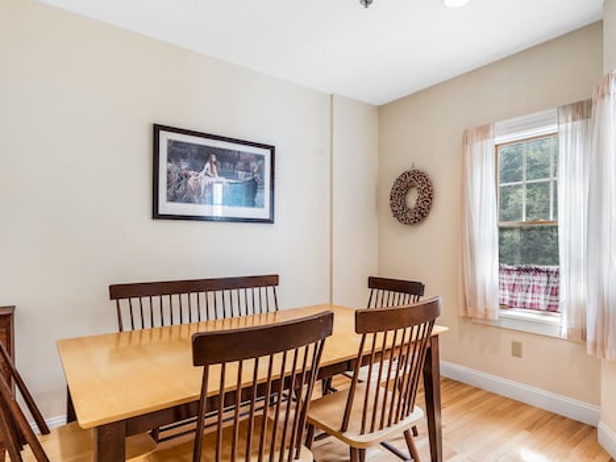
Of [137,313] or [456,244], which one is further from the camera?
[456,244]

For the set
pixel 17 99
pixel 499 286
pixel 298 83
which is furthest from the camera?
pixel 298 83

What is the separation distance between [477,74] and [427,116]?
1.85 ft

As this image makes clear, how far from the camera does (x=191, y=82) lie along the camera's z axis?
3.05 meters

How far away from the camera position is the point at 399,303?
111 inches

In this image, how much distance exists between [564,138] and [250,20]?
7.40ft

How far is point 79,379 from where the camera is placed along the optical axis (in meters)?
1.38

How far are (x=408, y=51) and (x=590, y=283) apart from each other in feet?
6.82

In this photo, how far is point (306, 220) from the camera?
365 cm

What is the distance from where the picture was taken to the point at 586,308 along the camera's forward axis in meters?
2.29

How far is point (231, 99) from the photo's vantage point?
3.24m

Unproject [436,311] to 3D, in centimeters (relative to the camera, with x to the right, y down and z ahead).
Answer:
(58, 36, 164)

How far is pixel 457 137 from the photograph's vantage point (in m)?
3.32

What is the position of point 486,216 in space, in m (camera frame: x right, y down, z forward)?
(1.45, -0.11, 2.98)

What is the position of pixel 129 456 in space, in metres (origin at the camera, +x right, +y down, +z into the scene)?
(-0.65, 0.83, 1.42)

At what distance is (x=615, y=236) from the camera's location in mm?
2000

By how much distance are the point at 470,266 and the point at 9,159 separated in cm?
324

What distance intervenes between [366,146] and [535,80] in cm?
169

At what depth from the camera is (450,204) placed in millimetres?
3351

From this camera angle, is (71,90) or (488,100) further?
(488,100)

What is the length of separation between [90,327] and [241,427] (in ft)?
4.82

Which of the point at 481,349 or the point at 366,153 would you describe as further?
the point at 366,153

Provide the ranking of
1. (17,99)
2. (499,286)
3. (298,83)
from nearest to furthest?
(17,99) < (499,286) < (298,83)
